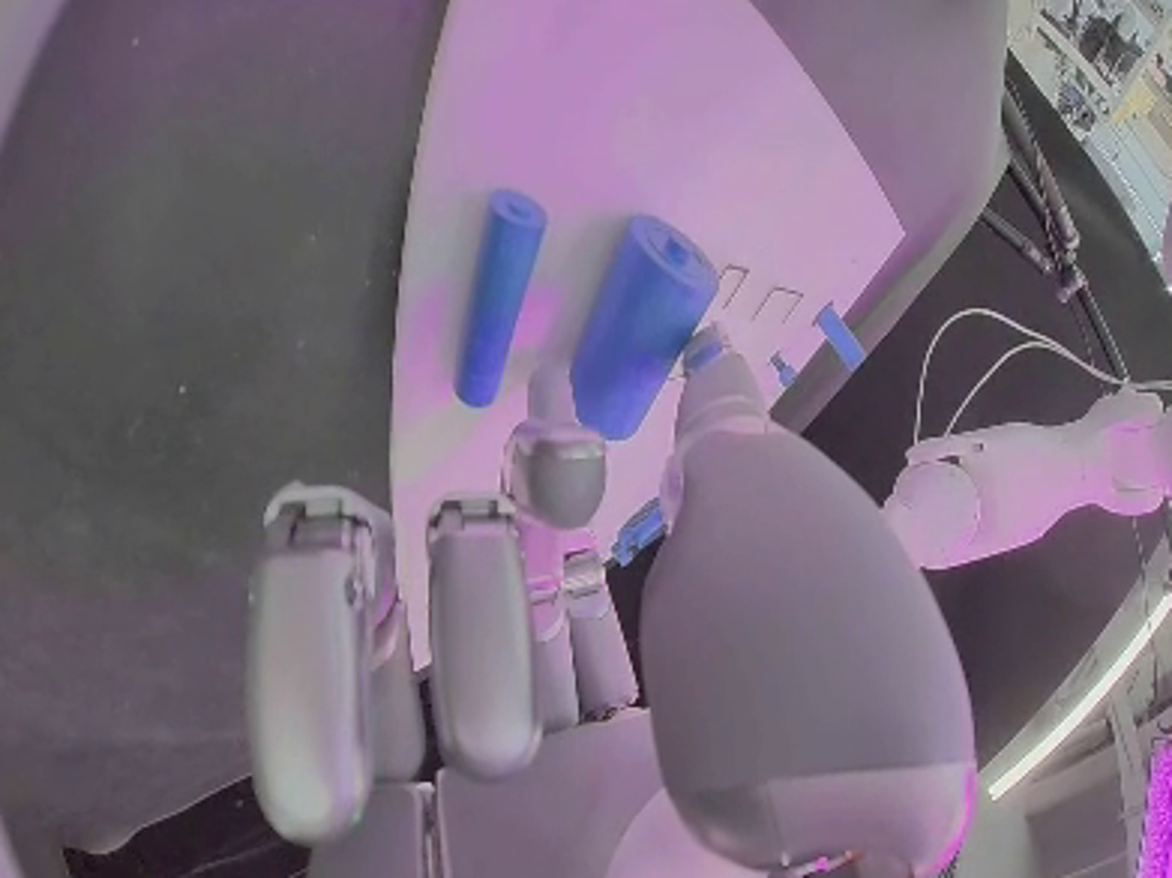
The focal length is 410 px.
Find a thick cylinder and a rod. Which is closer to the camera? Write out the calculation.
Thick cylinder: pixel (642, 322), depth ≈ 11.9 cm
Rod: pixel (502, 295), depth ≈ 9.0 cm
Depths: 9.0 < 11.9
Answer: rod
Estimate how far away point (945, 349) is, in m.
0.604
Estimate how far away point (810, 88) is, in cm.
11.9
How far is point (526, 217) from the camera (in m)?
0.082
